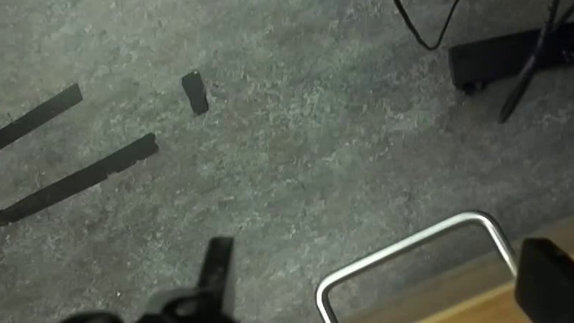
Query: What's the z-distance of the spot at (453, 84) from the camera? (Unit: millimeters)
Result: ~983 mm
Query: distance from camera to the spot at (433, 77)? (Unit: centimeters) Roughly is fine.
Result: ~102 cm
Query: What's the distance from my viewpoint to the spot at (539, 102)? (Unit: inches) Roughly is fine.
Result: ~38 in
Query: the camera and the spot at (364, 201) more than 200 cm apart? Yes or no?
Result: no
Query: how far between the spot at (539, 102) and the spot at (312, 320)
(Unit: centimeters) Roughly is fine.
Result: ~59 cm
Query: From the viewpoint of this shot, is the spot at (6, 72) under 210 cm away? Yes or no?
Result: yes
